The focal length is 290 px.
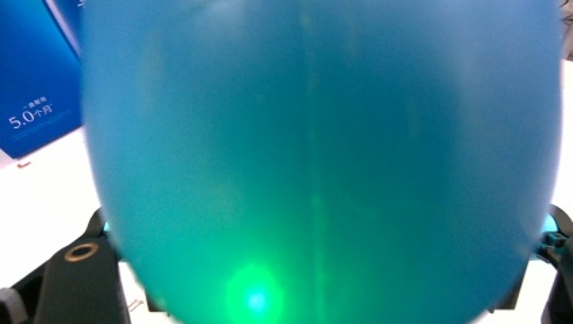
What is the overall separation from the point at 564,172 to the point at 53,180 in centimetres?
37.8

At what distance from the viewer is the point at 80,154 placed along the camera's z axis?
0.256m

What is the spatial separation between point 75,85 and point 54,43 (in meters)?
0.037

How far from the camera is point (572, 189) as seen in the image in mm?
185

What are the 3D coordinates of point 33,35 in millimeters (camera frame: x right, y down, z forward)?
(-198, -99, 228)

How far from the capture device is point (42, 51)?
0.237 m

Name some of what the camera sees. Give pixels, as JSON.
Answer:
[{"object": "bottle", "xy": [318, 147]}]

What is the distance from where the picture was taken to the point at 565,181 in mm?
189

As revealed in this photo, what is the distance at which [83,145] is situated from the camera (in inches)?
10.44

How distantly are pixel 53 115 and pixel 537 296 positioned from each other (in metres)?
0.369

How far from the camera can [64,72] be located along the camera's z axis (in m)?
0.253

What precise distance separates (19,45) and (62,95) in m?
0.046

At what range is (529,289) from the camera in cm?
14.6

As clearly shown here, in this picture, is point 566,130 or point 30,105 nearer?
point 566,130

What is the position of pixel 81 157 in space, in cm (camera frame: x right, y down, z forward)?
(-17.8, -0.4, 25.4)

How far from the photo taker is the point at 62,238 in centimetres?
20.0
